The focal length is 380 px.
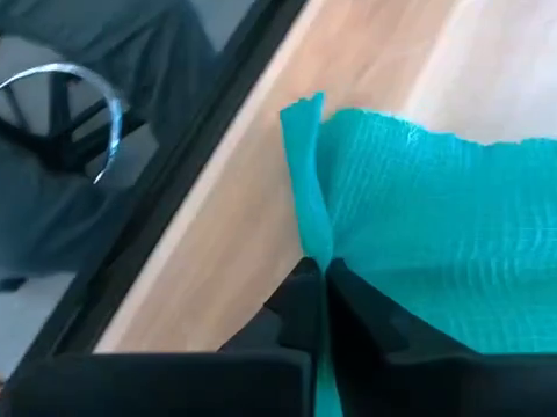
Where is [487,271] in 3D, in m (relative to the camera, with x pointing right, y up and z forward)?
(0.059, -0.018, 0.104)

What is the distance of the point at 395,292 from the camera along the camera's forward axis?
108 millimetres

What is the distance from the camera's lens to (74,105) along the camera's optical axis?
1.031 m

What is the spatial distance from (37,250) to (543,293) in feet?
1.495

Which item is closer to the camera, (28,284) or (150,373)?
(150,373)

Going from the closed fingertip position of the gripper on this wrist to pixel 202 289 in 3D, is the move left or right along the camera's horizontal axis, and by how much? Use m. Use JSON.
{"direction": "left", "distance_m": 0.038}

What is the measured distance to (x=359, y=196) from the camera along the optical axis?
0.390 feet

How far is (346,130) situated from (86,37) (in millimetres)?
418

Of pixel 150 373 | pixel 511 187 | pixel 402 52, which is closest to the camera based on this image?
pixel 150 373

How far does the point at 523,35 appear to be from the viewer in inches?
5.04

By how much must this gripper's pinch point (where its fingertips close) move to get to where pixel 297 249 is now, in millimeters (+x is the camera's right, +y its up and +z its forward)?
(-7, 6, 12)

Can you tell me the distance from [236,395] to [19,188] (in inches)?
18.18

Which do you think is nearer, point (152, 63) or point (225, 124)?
point (225, 124)

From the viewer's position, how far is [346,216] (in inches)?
4.63

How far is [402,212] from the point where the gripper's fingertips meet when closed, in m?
0.031

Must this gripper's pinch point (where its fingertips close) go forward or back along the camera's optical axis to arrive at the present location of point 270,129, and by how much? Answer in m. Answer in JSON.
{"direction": "forward", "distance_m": 0.027}

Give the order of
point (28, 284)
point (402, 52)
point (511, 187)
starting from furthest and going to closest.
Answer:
point (28, 284), point (402, 52), point (511, 187)

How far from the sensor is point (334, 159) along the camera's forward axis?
0.123 meters

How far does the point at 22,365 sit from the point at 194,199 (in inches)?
3.07

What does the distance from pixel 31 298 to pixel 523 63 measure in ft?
3.850

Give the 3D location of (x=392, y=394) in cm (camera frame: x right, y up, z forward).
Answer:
(1.7, -2.7, 5.4)

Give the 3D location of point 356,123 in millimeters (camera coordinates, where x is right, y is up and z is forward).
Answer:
(26, 28, 125)

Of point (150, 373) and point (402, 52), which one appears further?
point (402, 52)

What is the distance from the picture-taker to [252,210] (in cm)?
12.8

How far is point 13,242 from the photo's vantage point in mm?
398

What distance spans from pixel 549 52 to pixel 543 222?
6.3cm

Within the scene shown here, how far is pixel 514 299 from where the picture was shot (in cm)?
10.2
